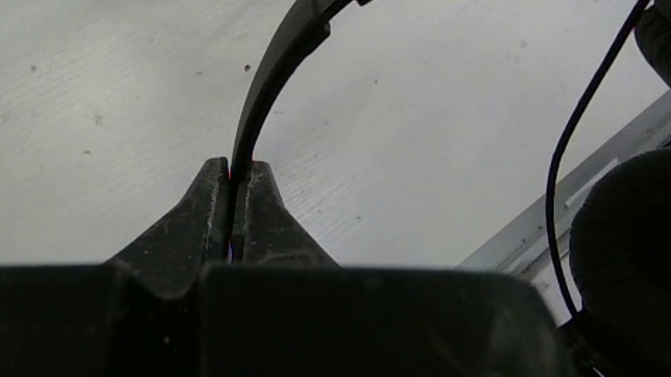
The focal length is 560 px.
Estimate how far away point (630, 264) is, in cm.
16.6
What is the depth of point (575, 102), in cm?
45.0
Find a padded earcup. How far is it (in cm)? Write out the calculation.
Position in the image: (646, 222)
Edges: (646, 154), (646, 357)
Apparent size = 357 - 154 = 203 px
True size ≈ 6.0 cm
Distance from the camera = focal length * true size / apparent size = 560 * 6.0 / 203 = 16.6 cm
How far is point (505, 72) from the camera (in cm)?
42.8
